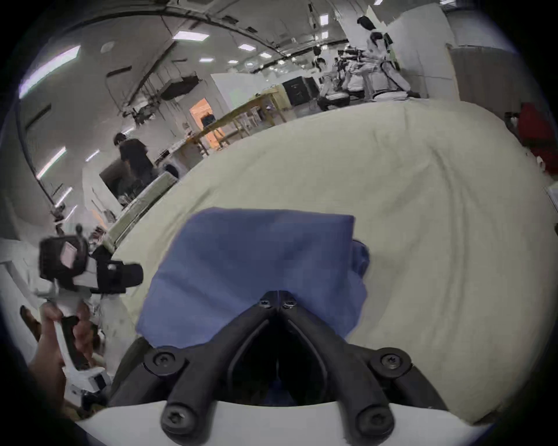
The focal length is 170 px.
Input: Camera distance of the surface at (159,240), in centimetres?
Output: 38 centimeters
Input: How much distance lies between the surface at (210,101) and the surface at (287,145), point to point, in centimetres?
Output: 762 centimeters
Input: what is distance of the surface at (384,127) to the camera
Give it in centimetres.
Output: 34 centimeters
Input: What's the range from the camera to the surface at (287,145), in centimetres?
Output: 49 centimeters
Input: What distance separates the surface at (404,320) from the camera, in centimetres?
Output: 9 centimeters
Input: Which is farther out, the surface at (303,202) or the surface at (155,154)?
Output: the surface at (155,154)
Input: Camera distance of the surface at (210,101), in centimetres?
Output: 543 centimeters
